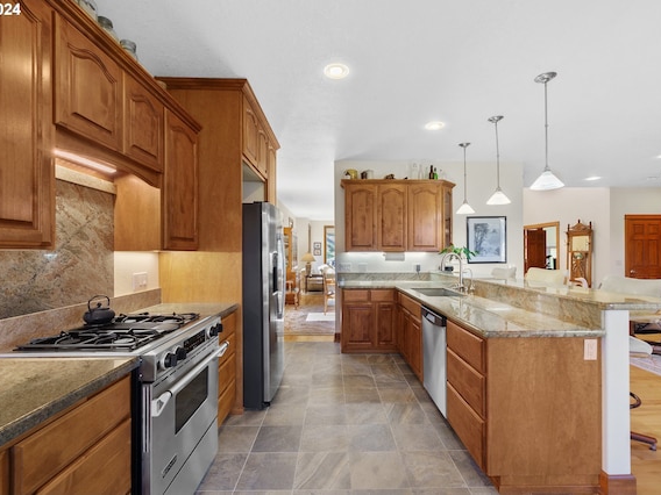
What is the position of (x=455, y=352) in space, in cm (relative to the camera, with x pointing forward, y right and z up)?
(212, 84, -71)

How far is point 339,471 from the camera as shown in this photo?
1929 millimetres

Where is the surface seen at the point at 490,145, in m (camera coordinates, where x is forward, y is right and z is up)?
(4.10, 2.09, 1.33)

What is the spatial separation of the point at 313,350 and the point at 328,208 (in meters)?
6.25

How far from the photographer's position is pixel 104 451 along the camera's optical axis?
1.16 metres

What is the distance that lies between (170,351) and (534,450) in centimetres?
195

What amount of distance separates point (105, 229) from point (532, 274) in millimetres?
4331

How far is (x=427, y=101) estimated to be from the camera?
292 cm

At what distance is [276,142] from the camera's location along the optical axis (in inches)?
154

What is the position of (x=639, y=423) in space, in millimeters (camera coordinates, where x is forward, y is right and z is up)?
(2362, 2357, -1342)

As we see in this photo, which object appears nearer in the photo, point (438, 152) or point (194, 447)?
point (194, 447)

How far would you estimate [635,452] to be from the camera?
2033mm

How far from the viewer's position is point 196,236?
8.26 feet

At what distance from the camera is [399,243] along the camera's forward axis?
4.48 meters

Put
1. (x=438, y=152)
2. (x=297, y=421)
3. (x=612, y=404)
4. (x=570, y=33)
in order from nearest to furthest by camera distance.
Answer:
(x=612, y=404)
(x=570, y=33)
(x=297, y=421)
(x=438, y=152)

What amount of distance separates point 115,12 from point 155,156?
83 cm

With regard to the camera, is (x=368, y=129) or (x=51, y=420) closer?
(x=51, y=420)

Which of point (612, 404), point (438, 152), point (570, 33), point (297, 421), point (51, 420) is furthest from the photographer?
point (438, 152)

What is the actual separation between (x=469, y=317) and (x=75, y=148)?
91.1 inches

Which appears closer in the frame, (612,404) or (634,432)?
(612,404)

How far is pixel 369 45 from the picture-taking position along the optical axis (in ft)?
7.00

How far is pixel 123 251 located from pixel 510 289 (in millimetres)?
2975

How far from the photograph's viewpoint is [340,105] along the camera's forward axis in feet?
9.84
